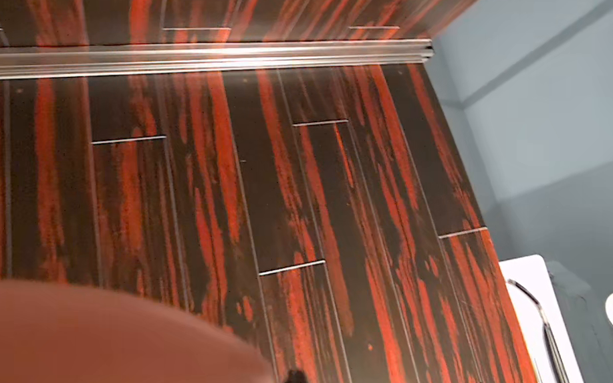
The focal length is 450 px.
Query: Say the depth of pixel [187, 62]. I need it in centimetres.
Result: About 73.9 centimetres from the camera.
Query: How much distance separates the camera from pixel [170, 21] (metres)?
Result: It's roughly 0.655 metres from the lens.
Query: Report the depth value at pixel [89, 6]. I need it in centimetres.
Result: That's 57.9 centimetres.
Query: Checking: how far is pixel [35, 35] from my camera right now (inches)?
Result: Maybe 24.0 inches.
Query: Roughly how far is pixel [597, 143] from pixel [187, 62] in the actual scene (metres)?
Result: My estimate is 2.629 metres.
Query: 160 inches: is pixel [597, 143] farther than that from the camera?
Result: No.
